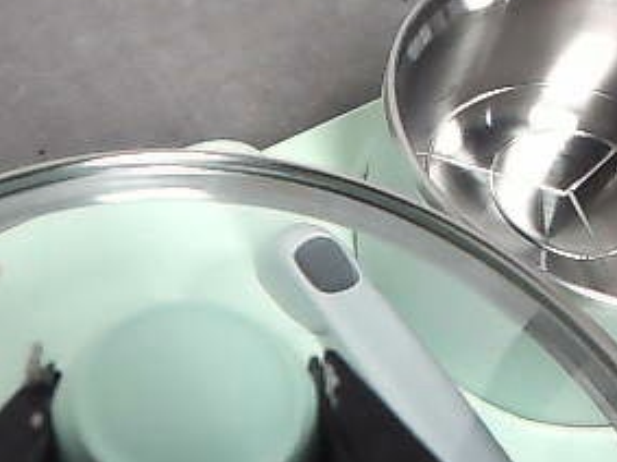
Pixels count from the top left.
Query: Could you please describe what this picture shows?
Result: A robot's dark gripper fingers are at a pale green knob on a clear lid with a metal rim, with a light grey handle nearby and a shiny metal bowl-like item holding a wire rack shape at the upper right, all over a grey surface.
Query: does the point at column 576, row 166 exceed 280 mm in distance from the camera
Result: Yes
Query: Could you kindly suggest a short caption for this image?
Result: Gripper at a clear lid's green knob
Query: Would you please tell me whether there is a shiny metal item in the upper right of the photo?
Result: Yes, there is.
